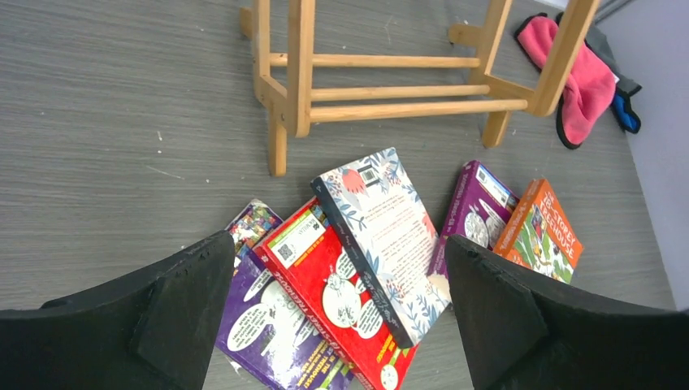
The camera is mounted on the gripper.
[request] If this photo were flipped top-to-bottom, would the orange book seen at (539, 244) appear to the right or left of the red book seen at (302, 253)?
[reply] right
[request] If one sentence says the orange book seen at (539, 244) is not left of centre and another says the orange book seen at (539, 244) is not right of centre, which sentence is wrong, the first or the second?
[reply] the second
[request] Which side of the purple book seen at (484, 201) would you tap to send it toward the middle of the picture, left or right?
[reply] right
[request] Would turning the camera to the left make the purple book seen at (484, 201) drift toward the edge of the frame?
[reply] yes
